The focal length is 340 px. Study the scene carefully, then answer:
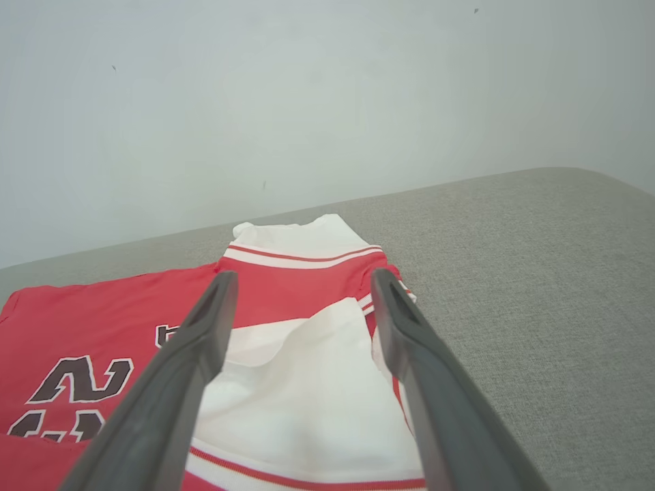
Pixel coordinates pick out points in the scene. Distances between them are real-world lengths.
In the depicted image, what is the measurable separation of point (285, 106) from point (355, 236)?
332mm

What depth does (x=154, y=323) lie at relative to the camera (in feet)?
0.943

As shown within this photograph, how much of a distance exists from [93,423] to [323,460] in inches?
6.77

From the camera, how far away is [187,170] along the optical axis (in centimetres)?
63.2

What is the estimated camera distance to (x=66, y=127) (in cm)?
60.0

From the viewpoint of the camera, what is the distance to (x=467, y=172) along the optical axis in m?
0.621

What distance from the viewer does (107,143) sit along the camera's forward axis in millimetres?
611

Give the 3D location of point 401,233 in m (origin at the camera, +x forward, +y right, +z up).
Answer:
(0.359, 0.079, 0.013)

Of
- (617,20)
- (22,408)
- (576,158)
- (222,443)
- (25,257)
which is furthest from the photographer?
(25,257)

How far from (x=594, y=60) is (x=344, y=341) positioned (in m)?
0.630

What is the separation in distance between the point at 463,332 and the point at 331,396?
0.104 m

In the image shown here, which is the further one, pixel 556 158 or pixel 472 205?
pixel 556 158

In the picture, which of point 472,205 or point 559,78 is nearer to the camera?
point 472,205

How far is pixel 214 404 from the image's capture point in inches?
7.46

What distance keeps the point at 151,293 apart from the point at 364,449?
26.5 centimetres

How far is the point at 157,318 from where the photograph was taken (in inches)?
11.54

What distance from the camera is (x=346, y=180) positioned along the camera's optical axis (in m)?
0.634

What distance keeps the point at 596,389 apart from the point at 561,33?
1.866ft

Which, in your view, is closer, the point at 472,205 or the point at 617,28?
the point at 472,205

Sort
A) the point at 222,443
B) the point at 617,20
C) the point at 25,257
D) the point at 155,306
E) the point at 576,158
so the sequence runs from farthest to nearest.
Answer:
1. the point at 25,257
2. the point at 576,158
3. the point at 617,20
4. the point at 155,306
5. the point at 222,443

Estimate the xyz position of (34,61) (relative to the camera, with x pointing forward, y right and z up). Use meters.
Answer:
(0.554, -0.497, 0.315)

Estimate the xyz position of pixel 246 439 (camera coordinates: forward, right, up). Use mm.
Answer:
(173, -44, -106)

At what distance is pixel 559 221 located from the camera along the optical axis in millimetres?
332
